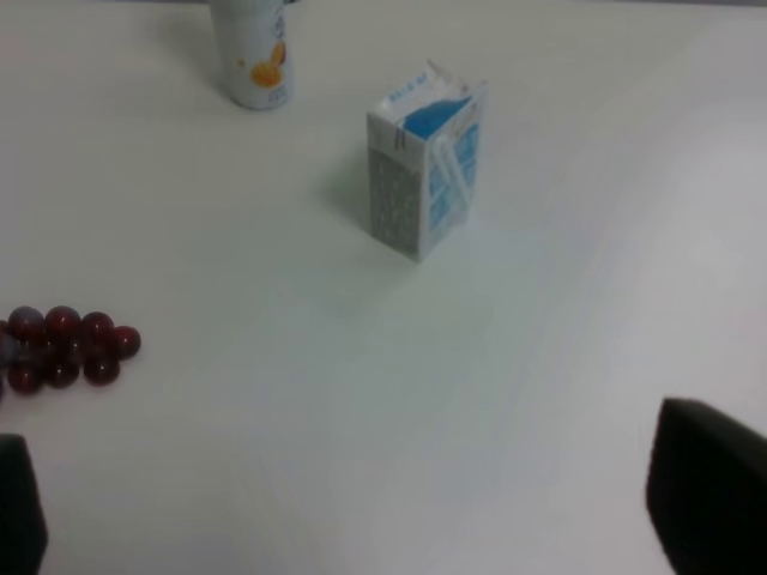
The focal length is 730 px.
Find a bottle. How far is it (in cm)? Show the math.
Position in the image: (248, 26)
Endpoints: (221, 57), (287, 47)
Apparent size = sqrt((287 - 221)^2 + (57 - 47)^2) = 67 px
Physical size: about 4.6 cm
Depth = focal length * physical size / apparent size = 730 * 4.6 / 67 = 50.1 cm
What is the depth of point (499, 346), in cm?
42.0
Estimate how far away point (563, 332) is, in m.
0.426
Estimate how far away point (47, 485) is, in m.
0.376
